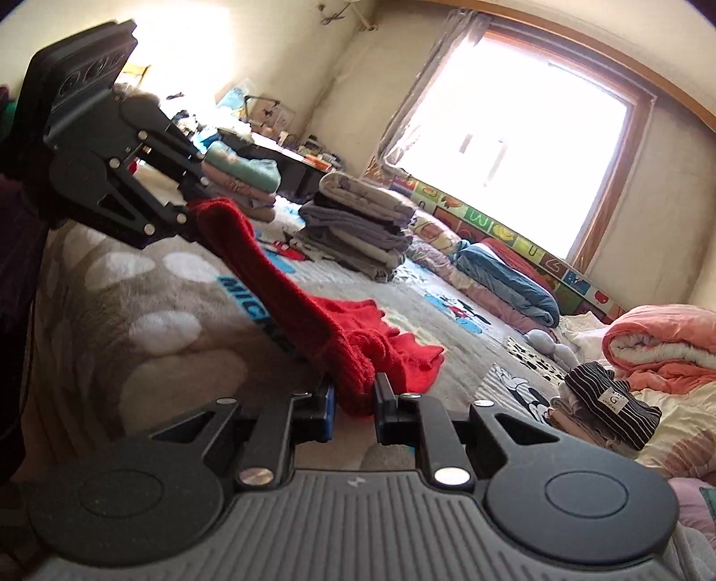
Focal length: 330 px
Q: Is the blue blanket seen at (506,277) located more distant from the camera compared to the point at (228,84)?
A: Nope
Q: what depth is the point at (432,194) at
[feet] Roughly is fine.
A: It's roughly 6ft from the lens.
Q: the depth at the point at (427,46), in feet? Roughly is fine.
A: 6ft from the camera.
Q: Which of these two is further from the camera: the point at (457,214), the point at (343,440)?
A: The point at (457,214), it's more distant.
